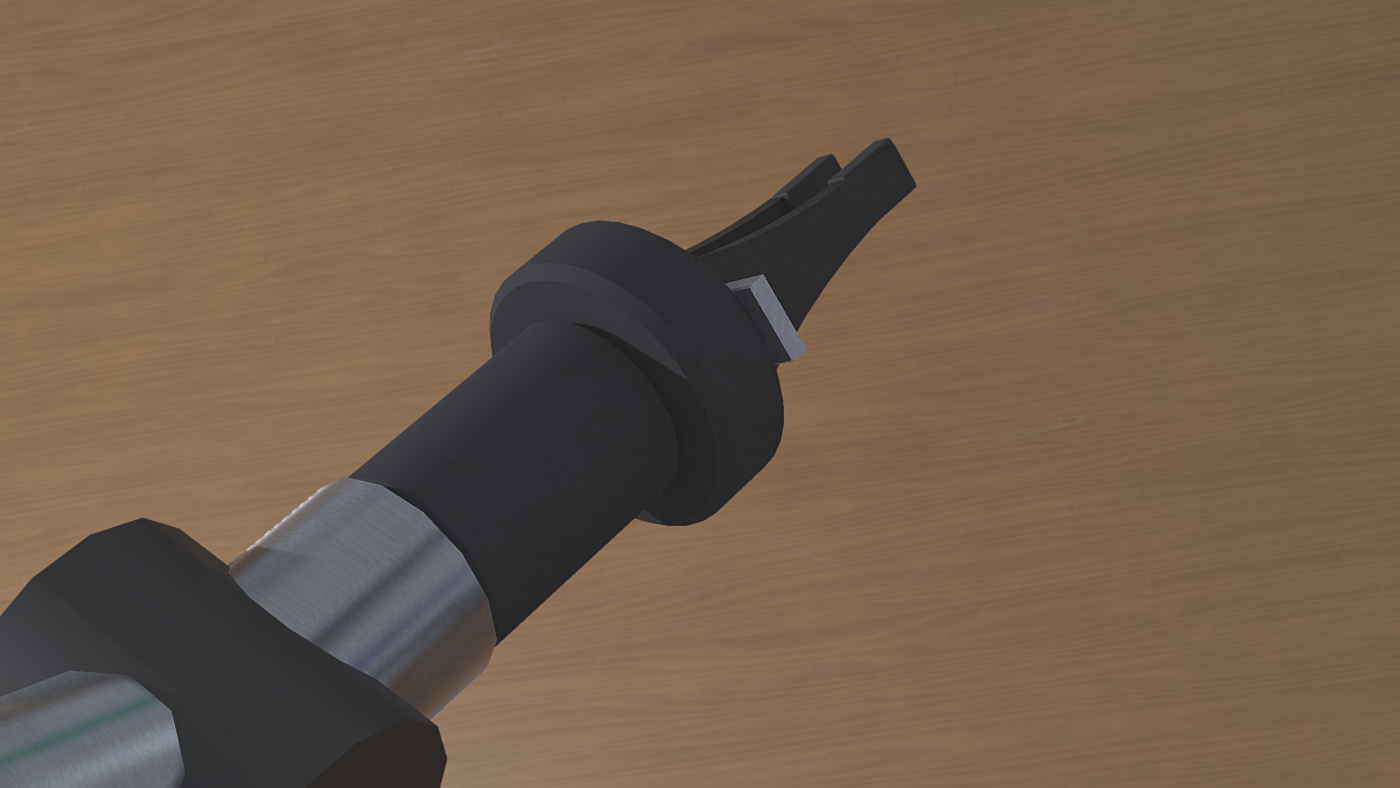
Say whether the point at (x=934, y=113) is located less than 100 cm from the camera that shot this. No.
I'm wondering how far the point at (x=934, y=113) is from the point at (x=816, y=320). About 15.2 cm.
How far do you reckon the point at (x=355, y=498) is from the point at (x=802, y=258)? About 15.2 cm.
